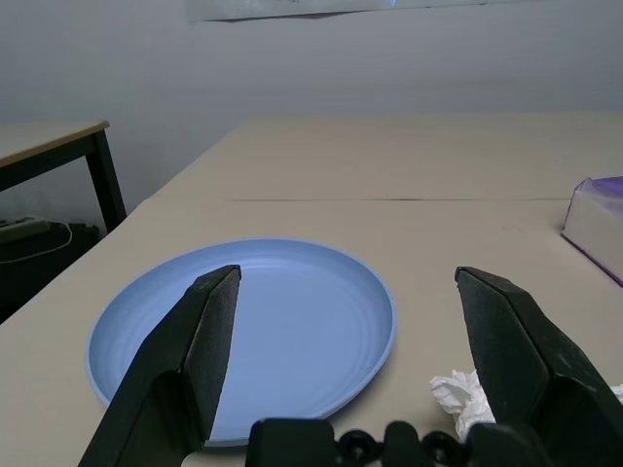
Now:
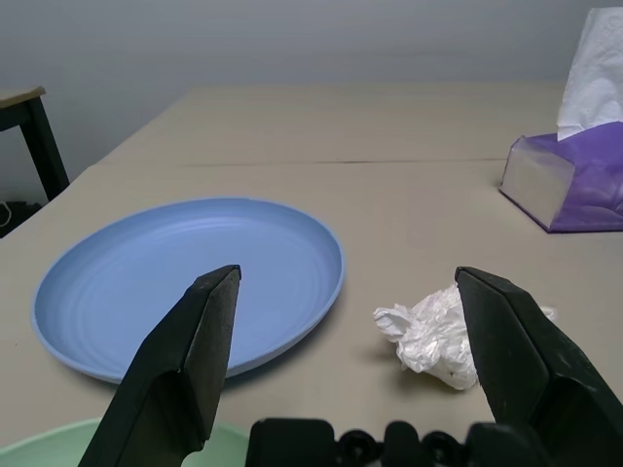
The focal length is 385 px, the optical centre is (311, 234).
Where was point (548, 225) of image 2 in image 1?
[620, 277]
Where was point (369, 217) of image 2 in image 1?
[419, 262]
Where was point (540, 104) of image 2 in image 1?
[603, 136]
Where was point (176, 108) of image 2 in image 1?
[227, 141]
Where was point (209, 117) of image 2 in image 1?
[258, 151]
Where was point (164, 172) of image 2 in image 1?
[214, 208]
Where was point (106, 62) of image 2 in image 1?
[164, 97]
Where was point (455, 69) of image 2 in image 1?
[505, 99]
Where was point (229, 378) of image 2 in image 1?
hidden
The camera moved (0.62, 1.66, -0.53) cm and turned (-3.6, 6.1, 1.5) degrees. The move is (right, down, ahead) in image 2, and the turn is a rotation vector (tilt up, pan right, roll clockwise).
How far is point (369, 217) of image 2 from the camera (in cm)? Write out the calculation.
Match in image 1: (419, 262)
Lens distortion: small
With the camera's turn undone = (419, 262) rotated by (3.6, -6.1, -1.5) degrees = (376, 235)
Parallax in y = 235 − 217 = 18 px
Pixels from centre = 235 − 234 = 1 px
Depth = (focal length × move down − pixels from centre × move ahead) / parallax = (385 × 1.66 − 1 × (-0.53)) / 18 = (639.1 − (-0.53)) / 18 = 639.63 / 18 = 35.5 cm
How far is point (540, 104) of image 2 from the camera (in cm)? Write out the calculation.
Match in image 1: (603, 136)
Lens distortion: small
With the camera's turn undone = (603, 136) rotated by (3.6, -6.1, -1.5) degrees = (545, 111)
Parallax in y = 111 − 104 = 7 px, too small to triangulate
Depth by eye ≈ 75.7 cm
